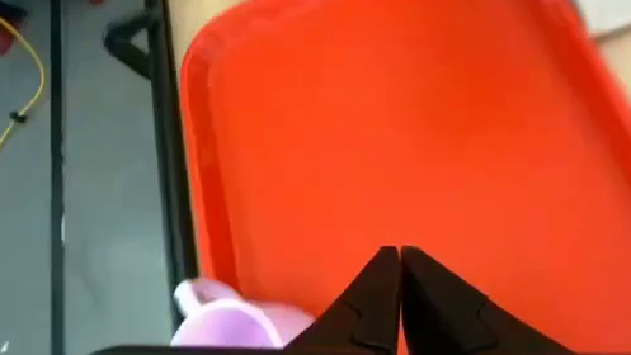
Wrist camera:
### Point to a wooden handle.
No wooden handle in view

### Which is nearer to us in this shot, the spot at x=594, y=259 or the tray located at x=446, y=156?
The spot at x=594, y=259

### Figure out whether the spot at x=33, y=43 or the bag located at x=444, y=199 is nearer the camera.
Not in frame

